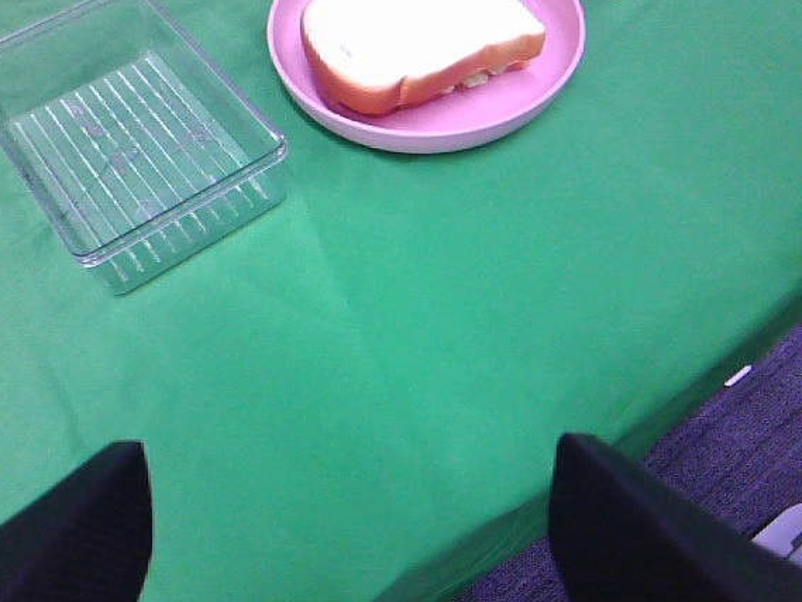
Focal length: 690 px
**Please say if the plate at (465, 119) is on the left or right of the tool. Answer in a sentence.**
To bring the tool in line with the plate at (465, 119), nudge it right.

**Where do I need to move, side to side and up and down, to be pointing at the bread slice at (384, 52)? Answer in a sentence.**
The sideways and vertical offset from the gripper's axis to the bread slice at (384, 52) is 1.1 inches right and 2.5 inches up.

**how far ahead of the gripper tips is the bread slice at (384, 52) along its axis
Answer in a sentence.**
In the pointing direction, the distance still to close between the jaws and the bread slice at (384, 52) is 14.9 inches.

**How far does the hand have to reach forward to get level with the plate at (465, 119)? Answer in a sentence.**
The forward distance from the fingertips along the approach axis to the plate at (465, 119) is 14.4 inches.

**My hand camera: how far up or down to the plate at (465, 119) from my aim? Answer in a sentence.**
To bring the jaws onto the plate at (465, 119) vertically in the wrist view, the gripper should travel 0.9 inches up.

